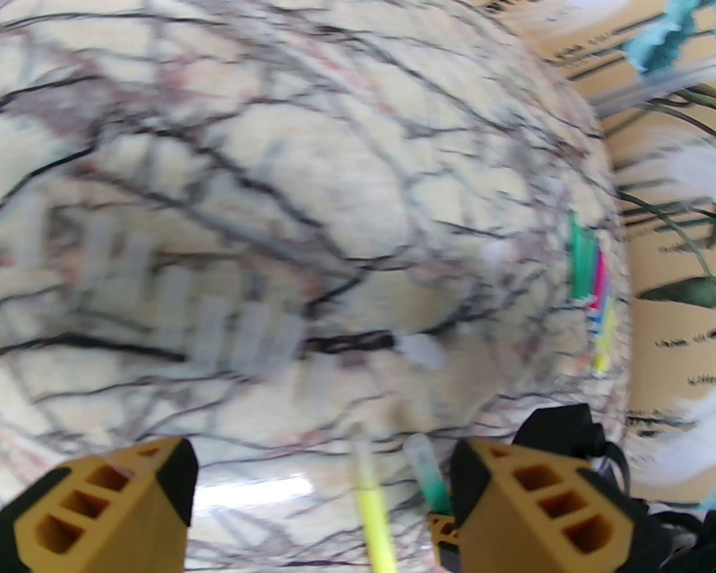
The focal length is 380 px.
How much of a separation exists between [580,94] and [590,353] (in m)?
0.527

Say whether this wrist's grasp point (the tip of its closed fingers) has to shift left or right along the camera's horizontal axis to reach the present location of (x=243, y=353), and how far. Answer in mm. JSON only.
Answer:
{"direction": "left", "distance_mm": 36}

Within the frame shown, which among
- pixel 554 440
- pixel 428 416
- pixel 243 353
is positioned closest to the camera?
pixel 554 440

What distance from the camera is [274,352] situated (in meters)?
0.191

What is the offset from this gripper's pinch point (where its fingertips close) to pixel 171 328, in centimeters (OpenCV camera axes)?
(-6.8, -2.0, 7.5)

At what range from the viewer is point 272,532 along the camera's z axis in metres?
0.175

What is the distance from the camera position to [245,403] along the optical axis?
0.180 meters

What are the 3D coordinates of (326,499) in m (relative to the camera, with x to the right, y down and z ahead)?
(0.001, 0.135, 0.194)

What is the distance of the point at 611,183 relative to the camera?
1.777 feet

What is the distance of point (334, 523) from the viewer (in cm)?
19.4

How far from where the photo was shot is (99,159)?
15.6 centimetres

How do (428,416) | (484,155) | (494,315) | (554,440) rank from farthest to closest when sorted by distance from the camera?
(484,155) > (494,315) > (428,416) > (554,440)

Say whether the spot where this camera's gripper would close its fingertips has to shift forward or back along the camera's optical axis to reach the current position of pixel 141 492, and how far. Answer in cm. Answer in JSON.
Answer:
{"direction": "back", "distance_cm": 3.3}

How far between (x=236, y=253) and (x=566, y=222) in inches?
15.69

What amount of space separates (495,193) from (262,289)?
0.232m

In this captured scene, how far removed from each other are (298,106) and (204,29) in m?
0.084

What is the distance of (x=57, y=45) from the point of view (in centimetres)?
14.0

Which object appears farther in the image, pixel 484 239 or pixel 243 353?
pixel 484 239

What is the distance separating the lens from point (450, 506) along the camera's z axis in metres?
0.199

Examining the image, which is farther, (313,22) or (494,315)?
(494,315)

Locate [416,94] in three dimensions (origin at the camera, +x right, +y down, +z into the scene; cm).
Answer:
(7.4, -14.6, 27.1)

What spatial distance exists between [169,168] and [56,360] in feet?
0.367

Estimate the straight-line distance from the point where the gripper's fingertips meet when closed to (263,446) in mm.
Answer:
104

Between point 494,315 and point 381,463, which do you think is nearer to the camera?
point 381,463

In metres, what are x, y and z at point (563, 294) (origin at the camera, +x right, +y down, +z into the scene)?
(0.269, 0.022, 0.356)

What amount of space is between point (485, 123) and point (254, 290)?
0.276m

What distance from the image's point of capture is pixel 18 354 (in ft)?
0.413
